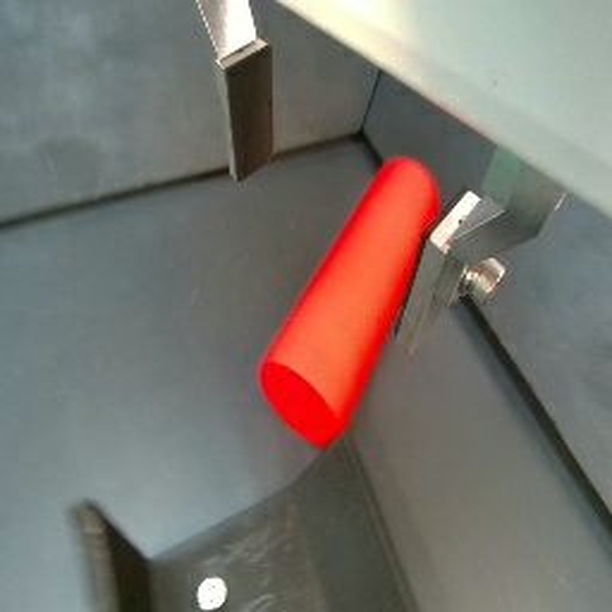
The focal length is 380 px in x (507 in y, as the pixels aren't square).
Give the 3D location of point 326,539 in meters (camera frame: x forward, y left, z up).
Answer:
(0.172, -0.013, -0.080)

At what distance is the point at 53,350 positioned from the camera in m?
0.231

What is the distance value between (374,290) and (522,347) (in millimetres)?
102

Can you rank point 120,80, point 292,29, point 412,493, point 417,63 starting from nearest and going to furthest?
point 417,63, point 412,493, point 120,80, point 292,29

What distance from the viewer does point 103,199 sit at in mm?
291

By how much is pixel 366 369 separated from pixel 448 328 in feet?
0.282

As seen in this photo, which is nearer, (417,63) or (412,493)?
(417,63)

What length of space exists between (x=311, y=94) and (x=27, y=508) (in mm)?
295

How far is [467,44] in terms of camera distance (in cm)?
6.5

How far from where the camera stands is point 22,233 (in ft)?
0.906

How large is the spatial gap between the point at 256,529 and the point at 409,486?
83mm

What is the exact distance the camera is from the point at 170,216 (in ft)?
0.955

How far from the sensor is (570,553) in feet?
0.620

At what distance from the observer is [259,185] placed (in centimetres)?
31.4

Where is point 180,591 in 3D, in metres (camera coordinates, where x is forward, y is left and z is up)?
(0.168, 0.053, -0.096)

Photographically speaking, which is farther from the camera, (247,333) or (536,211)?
(247,333)

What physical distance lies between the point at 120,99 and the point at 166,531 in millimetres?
236

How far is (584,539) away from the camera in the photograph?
0.632 feet

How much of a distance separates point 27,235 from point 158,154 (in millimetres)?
106

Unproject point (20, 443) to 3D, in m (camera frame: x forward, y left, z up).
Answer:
(0.203, 0.152, -0.055)

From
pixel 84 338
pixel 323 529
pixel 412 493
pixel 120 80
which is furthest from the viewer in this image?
pixel 120 80

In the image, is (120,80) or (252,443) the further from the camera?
(120,80)

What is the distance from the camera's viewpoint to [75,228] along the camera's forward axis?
281 mm
